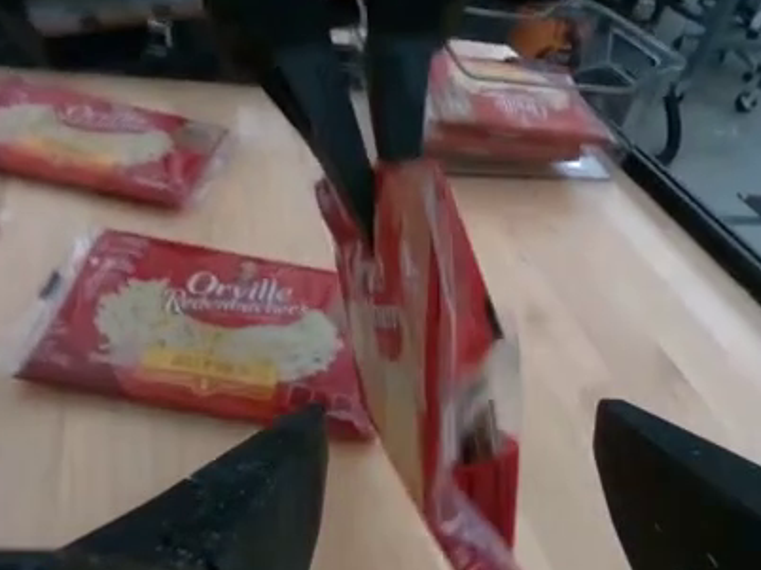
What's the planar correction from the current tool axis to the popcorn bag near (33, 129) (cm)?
Left by 25 centimetres, then up by 3 centimetres.
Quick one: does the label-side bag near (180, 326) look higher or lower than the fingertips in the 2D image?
Higher.
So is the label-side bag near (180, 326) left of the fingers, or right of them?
Left.
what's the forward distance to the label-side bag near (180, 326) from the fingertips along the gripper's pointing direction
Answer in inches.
About 7 inches.
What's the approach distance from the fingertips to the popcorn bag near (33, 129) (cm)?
About 31 centimetres.
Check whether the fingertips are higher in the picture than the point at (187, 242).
No.
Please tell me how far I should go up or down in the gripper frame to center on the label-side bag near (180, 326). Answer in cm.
Down by 5 centimetres.
